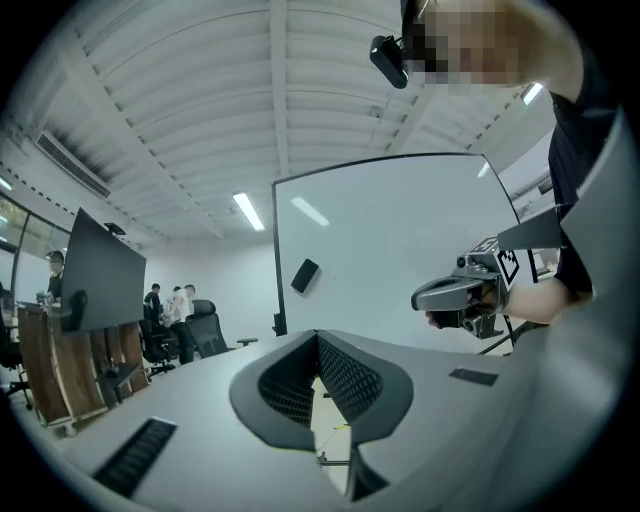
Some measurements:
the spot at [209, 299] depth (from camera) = 310 centimeters.
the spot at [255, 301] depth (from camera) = 323 centimeters.
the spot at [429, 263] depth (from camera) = 47 centimeters.
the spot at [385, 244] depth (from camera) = 51 centimeters.
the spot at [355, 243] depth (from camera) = 53 centimeters.
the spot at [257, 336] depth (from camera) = 301 centimeters.
